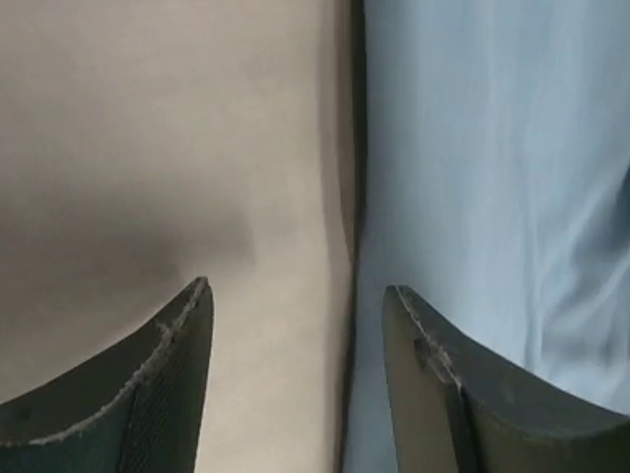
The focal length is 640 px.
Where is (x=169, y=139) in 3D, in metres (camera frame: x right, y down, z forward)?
(-0.033, -0.022, 0.143)

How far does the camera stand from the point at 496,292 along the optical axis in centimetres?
22.1

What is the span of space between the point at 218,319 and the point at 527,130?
137 mm

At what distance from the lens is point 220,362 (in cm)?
16.6

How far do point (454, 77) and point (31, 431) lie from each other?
156 mm

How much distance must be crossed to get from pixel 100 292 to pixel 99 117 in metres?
0.04

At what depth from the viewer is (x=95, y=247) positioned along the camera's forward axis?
13.7 centimetres

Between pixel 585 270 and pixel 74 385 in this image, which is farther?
pixel 585 270

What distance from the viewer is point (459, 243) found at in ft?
0.65

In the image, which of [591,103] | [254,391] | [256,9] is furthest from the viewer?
[591,103]

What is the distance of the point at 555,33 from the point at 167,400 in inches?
8.00

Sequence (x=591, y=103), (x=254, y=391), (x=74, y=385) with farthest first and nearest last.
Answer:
(x=591, y=103) > (x=254, y=391) > (x=74, y=385)

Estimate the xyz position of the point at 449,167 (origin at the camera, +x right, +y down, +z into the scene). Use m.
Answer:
(0.040, -0.021, 0.192)

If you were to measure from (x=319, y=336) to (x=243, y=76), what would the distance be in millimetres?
79

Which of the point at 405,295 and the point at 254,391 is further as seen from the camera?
the point at 254,391

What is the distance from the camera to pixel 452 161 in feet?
0.63

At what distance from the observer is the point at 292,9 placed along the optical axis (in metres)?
0.16

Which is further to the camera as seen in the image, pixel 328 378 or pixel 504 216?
pixel 504 216

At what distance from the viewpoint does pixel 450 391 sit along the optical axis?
8.3cm

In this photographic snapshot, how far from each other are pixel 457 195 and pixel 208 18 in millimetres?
92

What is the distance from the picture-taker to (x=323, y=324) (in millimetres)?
189

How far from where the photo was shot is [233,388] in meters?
0.17

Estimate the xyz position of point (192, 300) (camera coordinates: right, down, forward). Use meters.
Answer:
(-0.025, 0.013, 0.130)
